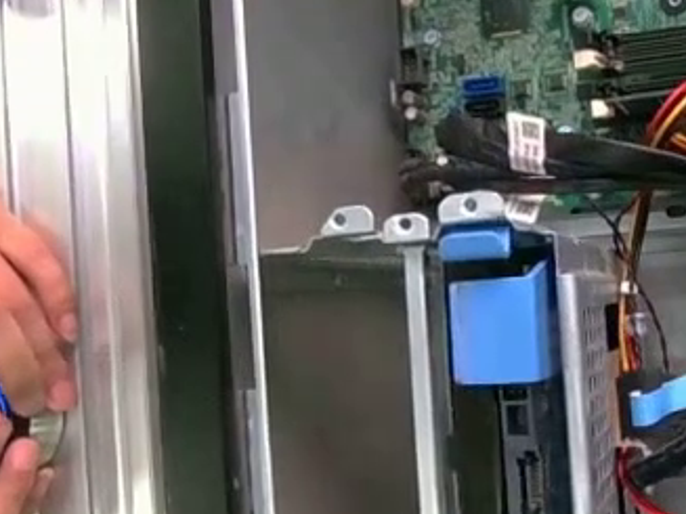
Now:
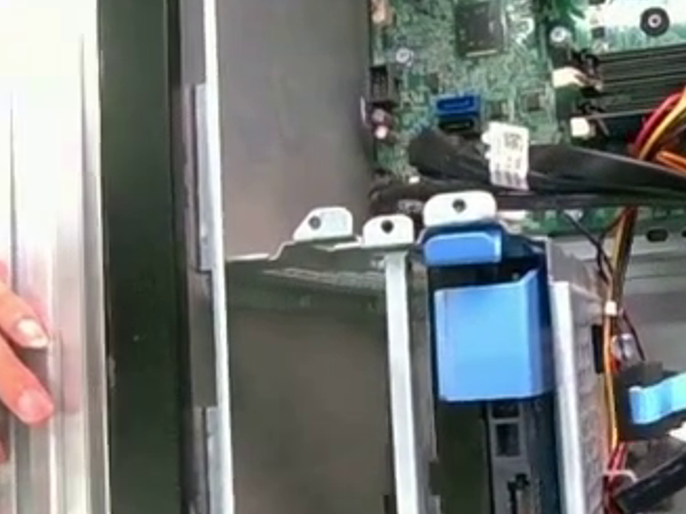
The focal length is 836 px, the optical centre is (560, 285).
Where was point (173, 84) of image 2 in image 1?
[207, 95]
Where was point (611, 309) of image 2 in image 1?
[625, 288]
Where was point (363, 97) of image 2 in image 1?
[394, 80]
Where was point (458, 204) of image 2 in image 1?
[470, 203]
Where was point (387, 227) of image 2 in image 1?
[405, 224]
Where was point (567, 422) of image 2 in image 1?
[573, 404]
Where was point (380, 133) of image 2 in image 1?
[410, 114]
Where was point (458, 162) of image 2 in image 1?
[480, 148]
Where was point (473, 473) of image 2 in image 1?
[487, 448]
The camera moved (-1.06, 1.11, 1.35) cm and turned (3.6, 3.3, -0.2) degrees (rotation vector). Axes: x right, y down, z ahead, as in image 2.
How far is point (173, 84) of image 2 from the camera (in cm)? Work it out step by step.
Match in image 1: (207, 95)
Lens distortion: small
Corrected for the turn = (207, 95) rotated by (-3.6, -3.3, 0.2) degrees = (154, 144)
Disparity in y = 144 - 84 = 60 px
Pixels from centre = 144 - 285 = -141 px
Depth = (focal length * move down - pixels from centre * move ahead) / disparity = (836 * 1.11 - (-141) * 1.35) / 60 = (927.96 - (-190.35)) / 60 = 1118.31 / 60 = 18.6 cm
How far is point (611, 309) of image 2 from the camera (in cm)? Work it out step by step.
Match in image 1: (625, 288)
Lens distortion: small
Corrected for the turn = (625, 288) rotated by (-3.6, -3.3, 0.2) degrees = (577, 341)
Disparity in x = 577 - 611 = -34 px
Pixels from centre = 577 - 560 = 17 px
Depth = (focal length * move right - pixels from centre * move ahead) / disparity = (836 * (-1.06) - 17 * 1.35) / (-34) = (-886.16 - 22.95) / (-34) = -909.11 / (-34) = 26.7 cm
